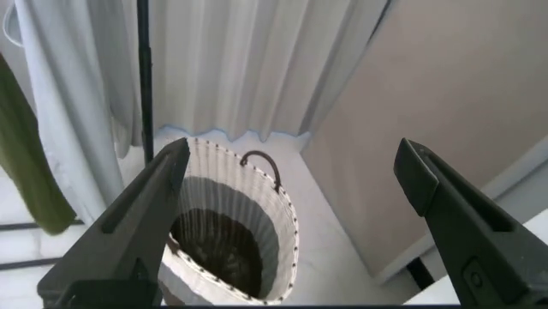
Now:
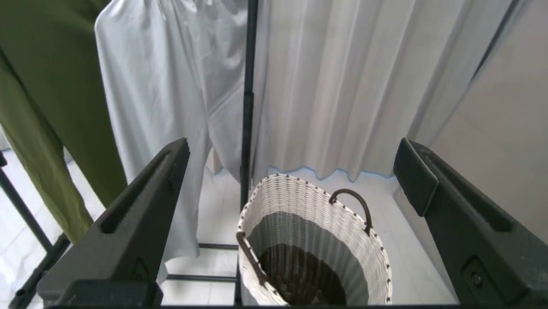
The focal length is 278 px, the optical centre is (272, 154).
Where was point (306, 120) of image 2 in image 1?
[215, 80]
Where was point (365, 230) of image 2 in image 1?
[274, 188]
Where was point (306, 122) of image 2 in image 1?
[214, 81]
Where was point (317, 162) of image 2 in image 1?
[227, 124]
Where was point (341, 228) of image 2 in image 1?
[252, 189]
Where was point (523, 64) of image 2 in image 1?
[405, 34]
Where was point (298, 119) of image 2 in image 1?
[206, 79]
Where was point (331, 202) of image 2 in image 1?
[242, 164]
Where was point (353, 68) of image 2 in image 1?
[261, 26]
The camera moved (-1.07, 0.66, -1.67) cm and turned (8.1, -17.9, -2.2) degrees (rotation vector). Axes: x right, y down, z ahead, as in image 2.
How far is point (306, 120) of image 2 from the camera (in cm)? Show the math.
Same point in image 1: (215, 80)
Lens distortion: small
Corrected for the turn = (215, 80) rotated by (-8.1, 17.9, 2.2) degrees = (305, 121)
Shift in x = 305 - 306 = -1 px, too small to triangulate
Estimated depth: about 143.8 cm
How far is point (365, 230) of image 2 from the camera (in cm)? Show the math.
Same point in image 1: (274, 188)
Lens distortion: small
Corrected for the turn = (274, 188) rotated by (-8.1, 17.9, 2.2) degrees = (363, 234)
Shift in y = 234 - 230 = 4 px, too small to triangulate
Estimated depth: about 73.7 cm
